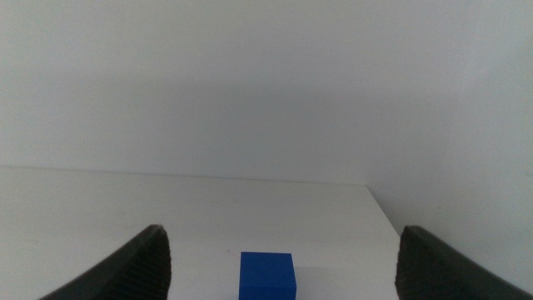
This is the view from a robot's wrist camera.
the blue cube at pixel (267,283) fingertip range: 22.7cm
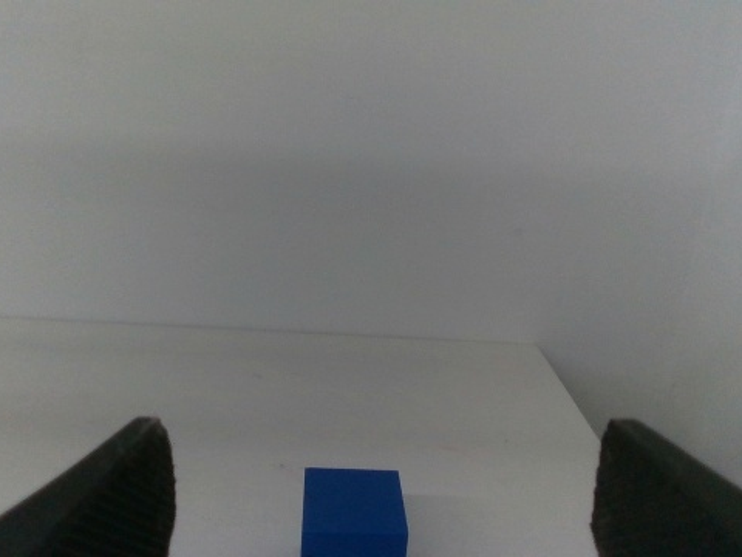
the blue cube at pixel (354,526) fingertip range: 22.7cm
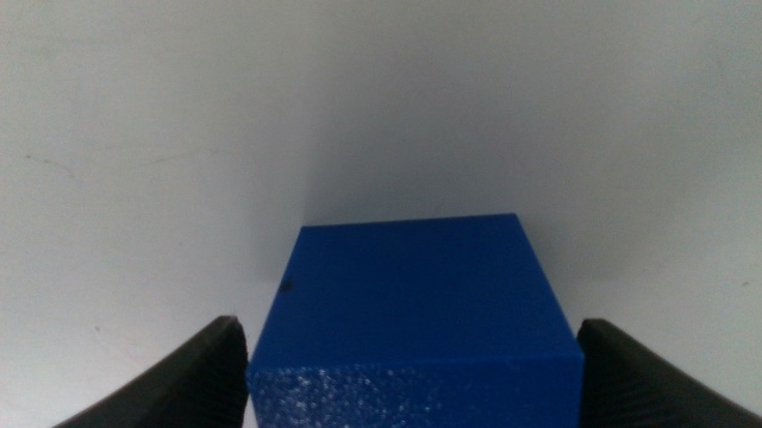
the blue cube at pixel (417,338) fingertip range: 3.3cm
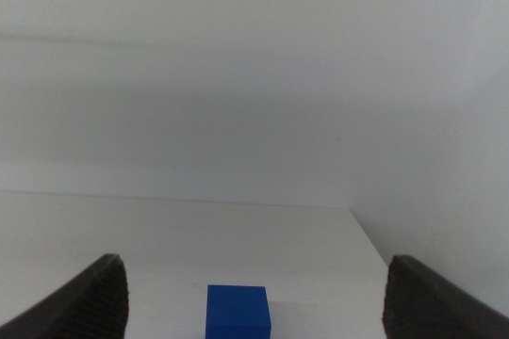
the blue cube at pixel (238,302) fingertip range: 24.5cm
